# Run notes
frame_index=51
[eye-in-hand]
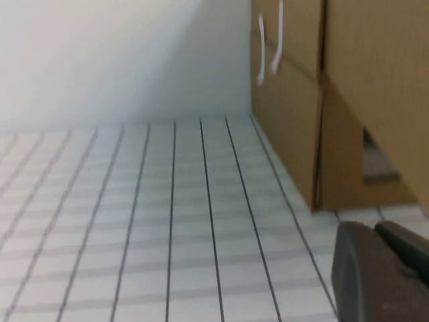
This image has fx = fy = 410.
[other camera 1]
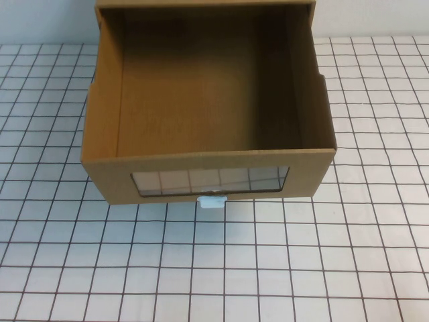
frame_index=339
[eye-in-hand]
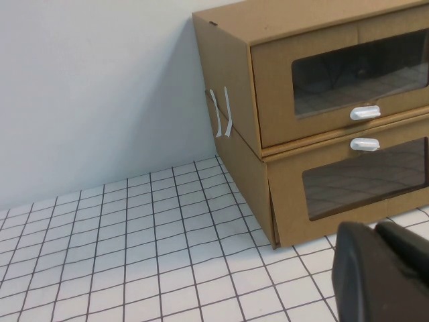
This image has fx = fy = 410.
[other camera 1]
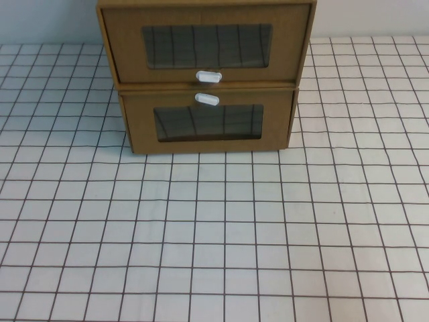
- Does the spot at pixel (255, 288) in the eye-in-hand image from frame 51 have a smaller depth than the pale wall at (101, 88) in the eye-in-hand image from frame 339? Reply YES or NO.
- YES
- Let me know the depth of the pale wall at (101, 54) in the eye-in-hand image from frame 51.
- 0.689m
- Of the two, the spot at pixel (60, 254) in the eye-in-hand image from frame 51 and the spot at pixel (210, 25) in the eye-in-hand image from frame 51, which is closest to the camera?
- The spot at pixel (60, 254) in the eye-in-hand image from frame 51
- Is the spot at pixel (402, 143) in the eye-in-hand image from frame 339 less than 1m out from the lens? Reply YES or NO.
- YES
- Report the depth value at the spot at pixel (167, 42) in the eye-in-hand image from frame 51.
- 0.693m
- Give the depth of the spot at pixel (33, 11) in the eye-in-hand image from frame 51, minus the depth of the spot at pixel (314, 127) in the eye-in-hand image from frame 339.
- 0.155m
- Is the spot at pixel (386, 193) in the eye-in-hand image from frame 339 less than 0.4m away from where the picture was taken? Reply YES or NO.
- NO
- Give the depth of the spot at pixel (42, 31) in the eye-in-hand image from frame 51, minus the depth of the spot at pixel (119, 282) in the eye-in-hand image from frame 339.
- 0.111m
